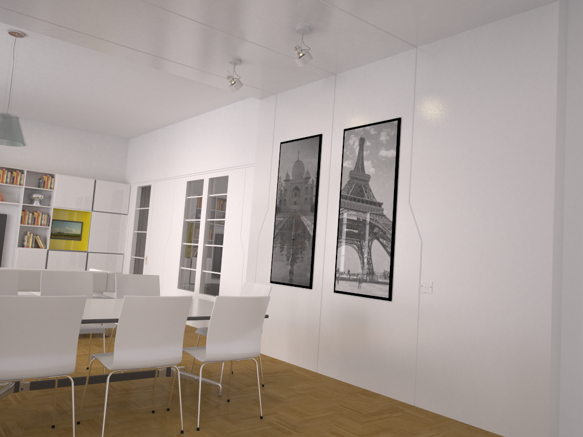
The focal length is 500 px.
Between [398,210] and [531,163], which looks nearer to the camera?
[531,163]

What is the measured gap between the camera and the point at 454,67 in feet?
14.8

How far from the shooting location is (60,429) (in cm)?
333

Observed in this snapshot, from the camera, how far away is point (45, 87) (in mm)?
7673

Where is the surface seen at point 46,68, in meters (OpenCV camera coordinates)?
(-3.29, -1.87, 6.78)

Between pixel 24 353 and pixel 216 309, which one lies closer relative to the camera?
pixel 24 353

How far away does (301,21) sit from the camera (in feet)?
14.8

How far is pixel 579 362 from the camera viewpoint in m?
3.61

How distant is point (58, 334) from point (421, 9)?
359cm

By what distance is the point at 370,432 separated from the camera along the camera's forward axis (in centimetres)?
370

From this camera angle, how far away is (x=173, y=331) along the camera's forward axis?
3.40 metres

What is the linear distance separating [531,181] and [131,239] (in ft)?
27.2

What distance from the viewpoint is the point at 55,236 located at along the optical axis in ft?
32.9

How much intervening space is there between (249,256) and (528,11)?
14.0 feet

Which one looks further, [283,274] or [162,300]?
[283,274]

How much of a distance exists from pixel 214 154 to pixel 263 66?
268 cm

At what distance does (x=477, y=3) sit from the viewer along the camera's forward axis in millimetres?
3984

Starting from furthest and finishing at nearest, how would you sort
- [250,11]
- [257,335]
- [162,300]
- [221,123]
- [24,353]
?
[221,123] > [250,11] > [257,335] > [162,300] > [24,353]

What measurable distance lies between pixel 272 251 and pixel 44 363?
363 centimetres

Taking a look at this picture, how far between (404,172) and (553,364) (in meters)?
2.05

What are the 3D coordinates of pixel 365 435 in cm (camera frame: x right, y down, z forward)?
(53, 163, 363)

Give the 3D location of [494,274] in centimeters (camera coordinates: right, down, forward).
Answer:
(161, 53, 401)

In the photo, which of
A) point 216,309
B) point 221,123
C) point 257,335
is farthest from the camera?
point 221,123
